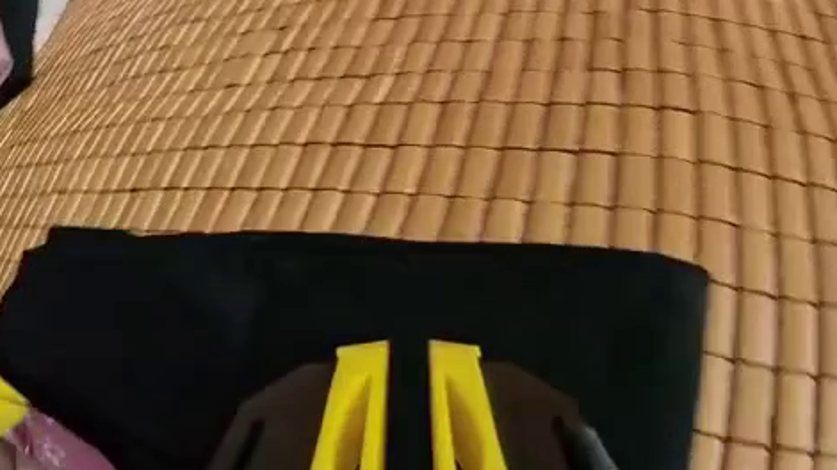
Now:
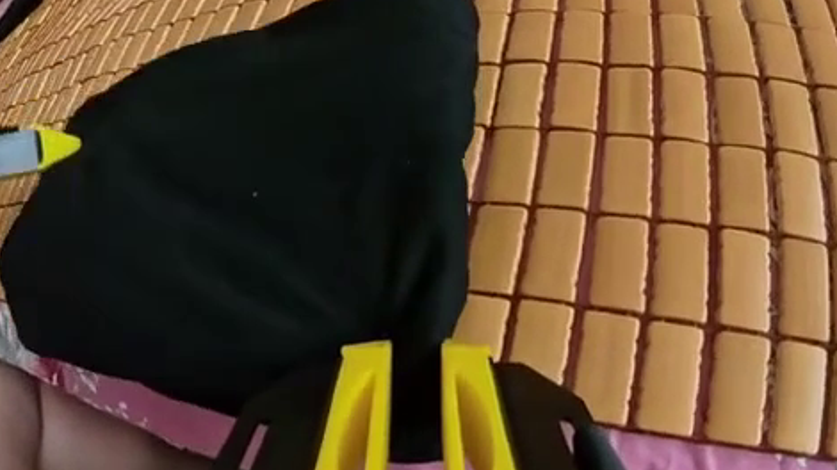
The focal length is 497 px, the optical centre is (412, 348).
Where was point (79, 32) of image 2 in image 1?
[59, 136]
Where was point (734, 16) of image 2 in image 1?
[565, 203]
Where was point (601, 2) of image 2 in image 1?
[453, 190]
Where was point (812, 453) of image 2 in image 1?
out of view
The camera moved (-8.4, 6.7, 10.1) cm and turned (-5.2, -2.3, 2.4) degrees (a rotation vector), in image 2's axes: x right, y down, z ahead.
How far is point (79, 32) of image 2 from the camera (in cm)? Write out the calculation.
Match in image 1: (59, 136)
Lens distortion: too large to triangulate
Depth by eye ≈ 50.9 cm
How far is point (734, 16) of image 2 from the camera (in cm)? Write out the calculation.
Match in image 1: (565, 203)
Lens distortion: too large to triangulate
Depth by eye ≈ 23.9 cm
